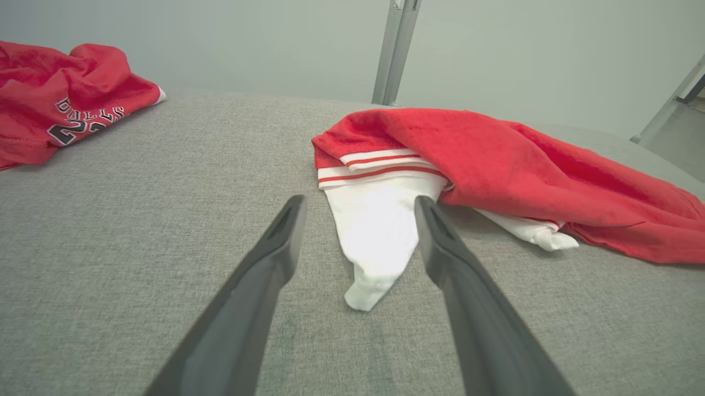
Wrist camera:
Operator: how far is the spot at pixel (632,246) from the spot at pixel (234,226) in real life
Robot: about 31.7 cm
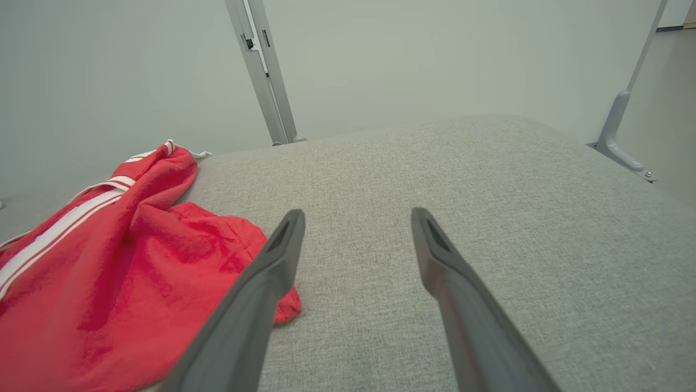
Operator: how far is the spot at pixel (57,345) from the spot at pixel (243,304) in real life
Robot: about 18.6 cm
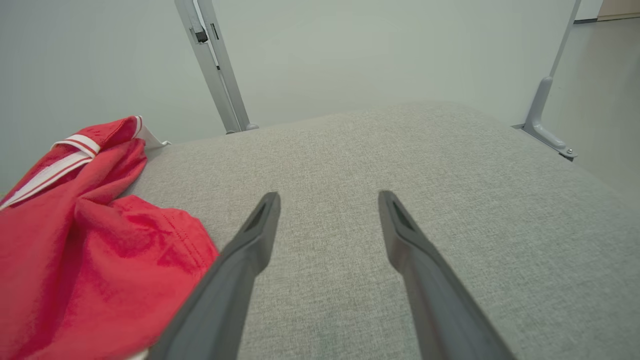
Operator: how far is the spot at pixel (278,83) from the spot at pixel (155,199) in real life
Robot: about 50.0 cm
